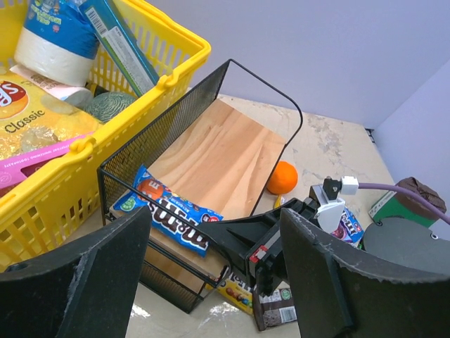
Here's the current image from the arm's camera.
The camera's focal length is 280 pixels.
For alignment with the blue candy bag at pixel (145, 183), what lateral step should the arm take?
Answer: Left 90 millimetres
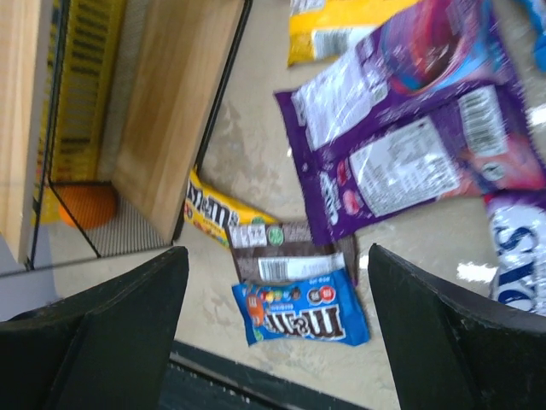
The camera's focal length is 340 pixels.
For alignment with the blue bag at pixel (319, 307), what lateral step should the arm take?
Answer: Right 35 millimetres
